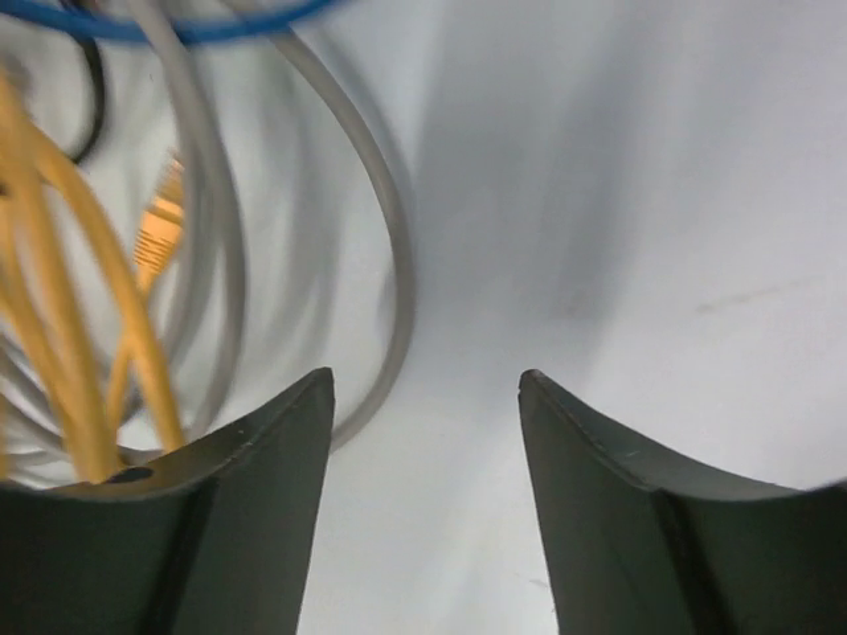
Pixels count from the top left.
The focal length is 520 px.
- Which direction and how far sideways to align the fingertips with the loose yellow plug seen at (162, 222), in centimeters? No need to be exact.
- left 9 centimeters
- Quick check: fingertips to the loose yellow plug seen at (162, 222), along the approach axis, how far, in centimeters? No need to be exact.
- 6 centimeters
